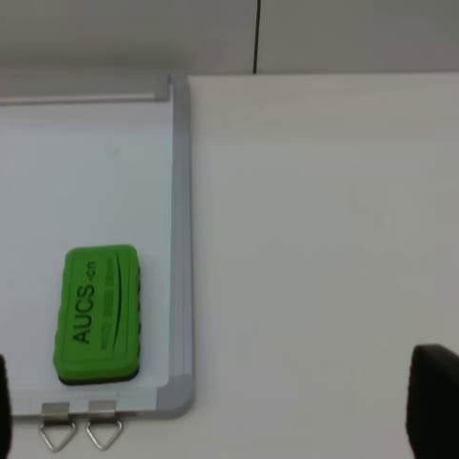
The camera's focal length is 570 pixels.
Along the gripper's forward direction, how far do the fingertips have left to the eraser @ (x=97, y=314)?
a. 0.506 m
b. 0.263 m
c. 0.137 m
b.
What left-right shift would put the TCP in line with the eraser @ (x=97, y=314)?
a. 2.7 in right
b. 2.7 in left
b.
